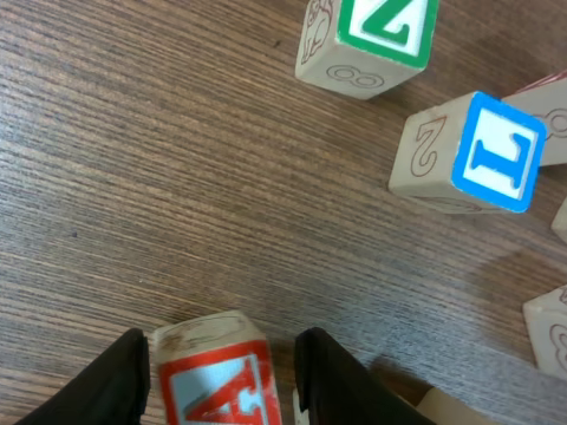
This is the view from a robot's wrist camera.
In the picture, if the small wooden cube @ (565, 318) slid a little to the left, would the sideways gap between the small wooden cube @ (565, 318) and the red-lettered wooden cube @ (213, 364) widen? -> no
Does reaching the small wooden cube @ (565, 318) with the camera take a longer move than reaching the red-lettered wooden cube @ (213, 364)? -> yes
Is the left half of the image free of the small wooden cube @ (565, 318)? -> yes
